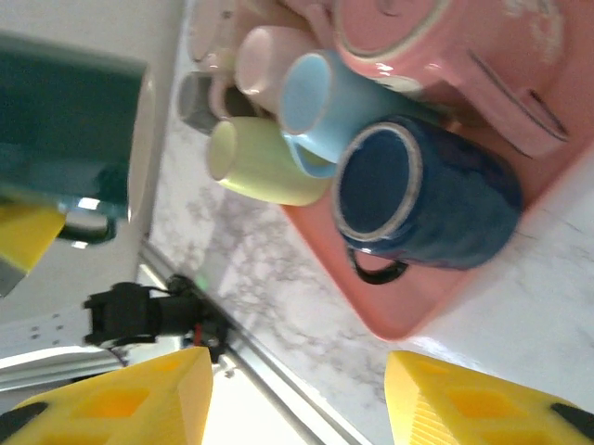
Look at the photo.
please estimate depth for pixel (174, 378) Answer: 7.2 cm
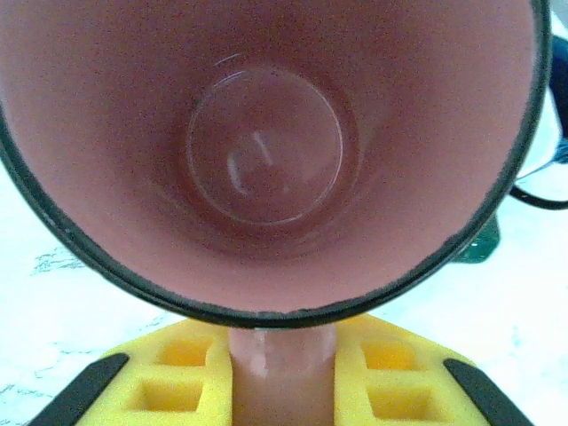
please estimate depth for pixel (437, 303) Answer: 25.4 cm
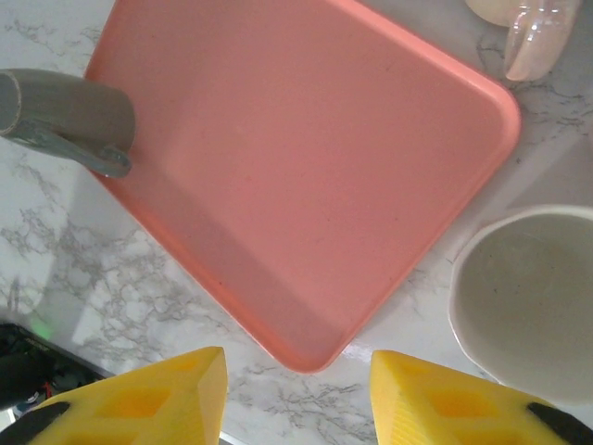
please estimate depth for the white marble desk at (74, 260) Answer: 42.7 cm
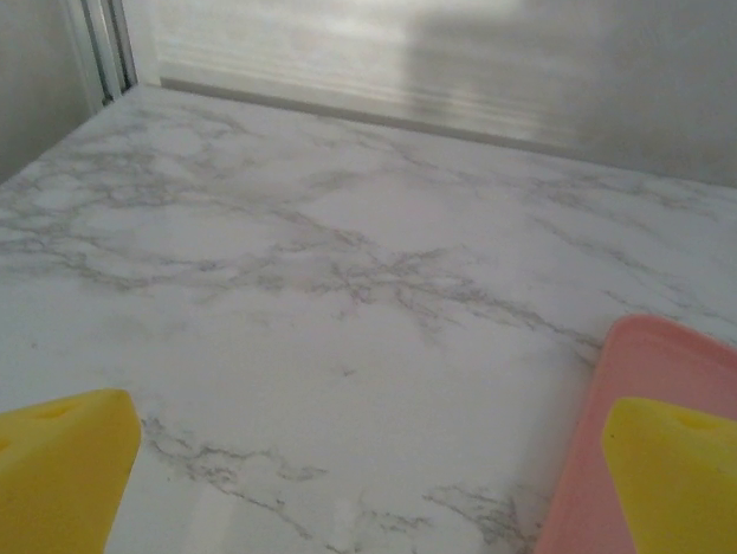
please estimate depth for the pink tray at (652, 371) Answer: 24.7 cm
